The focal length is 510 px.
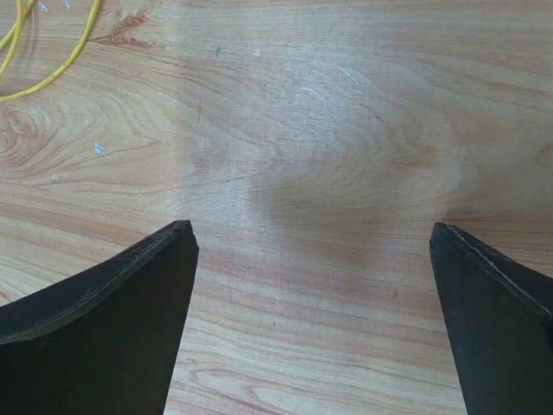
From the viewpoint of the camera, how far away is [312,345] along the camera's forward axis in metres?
0.178

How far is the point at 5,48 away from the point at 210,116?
0.093 metres

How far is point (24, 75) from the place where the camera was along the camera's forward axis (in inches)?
7.84

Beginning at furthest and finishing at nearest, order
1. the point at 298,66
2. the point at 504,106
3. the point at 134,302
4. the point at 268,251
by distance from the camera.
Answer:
the point at 268,251 → the point at 298,66 → the point at 504,106 → the point at 134,302

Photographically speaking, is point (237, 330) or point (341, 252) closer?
point (341, 252)

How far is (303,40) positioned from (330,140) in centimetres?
3.2

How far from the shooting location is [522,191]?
0.136 metres

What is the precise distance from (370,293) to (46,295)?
0.326 ft

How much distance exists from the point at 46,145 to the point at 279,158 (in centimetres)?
10.0

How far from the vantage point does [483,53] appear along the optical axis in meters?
0.131

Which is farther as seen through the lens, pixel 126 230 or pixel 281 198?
pixel 126 230

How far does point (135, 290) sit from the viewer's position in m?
0.106

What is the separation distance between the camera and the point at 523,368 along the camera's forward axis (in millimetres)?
86

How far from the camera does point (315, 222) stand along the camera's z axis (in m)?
0.165

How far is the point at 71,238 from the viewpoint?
0.212 metres

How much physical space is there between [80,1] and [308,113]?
3.69 inches

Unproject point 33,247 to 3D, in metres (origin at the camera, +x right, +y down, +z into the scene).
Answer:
(-0.101, 0.016, 0.222)

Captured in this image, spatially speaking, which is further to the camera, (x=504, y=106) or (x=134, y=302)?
(x=504, y=106)

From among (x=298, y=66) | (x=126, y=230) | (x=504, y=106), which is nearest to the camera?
(x=504, y=106)

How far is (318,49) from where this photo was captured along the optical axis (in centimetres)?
14.9

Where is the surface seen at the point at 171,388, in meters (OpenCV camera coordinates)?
(-0.042, 0.073, 0.211)

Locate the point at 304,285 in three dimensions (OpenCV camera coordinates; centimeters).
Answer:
(1.0, 2.6, 17.3)

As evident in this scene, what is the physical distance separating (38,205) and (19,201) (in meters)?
0.011
